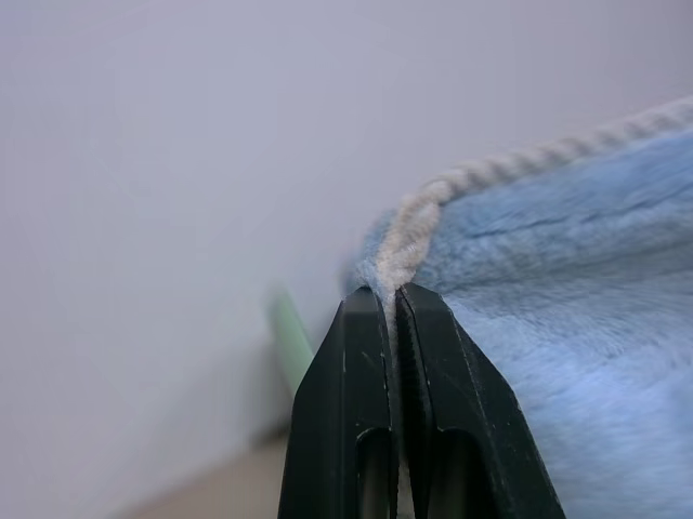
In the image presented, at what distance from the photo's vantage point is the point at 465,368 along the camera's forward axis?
0.07 m

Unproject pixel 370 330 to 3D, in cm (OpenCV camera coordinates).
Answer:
(0.4, 1.2, 7.7)

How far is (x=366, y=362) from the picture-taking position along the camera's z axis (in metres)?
0.07

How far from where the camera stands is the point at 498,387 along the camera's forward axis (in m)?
0.07

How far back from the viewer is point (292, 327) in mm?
369

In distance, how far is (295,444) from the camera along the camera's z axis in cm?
6.1

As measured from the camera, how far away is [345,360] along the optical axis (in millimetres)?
70

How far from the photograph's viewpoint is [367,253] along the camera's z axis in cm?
10.1

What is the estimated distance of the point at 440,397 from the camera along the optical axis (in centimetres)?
6.4

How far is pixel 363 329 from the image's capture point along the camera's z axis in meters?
0.08
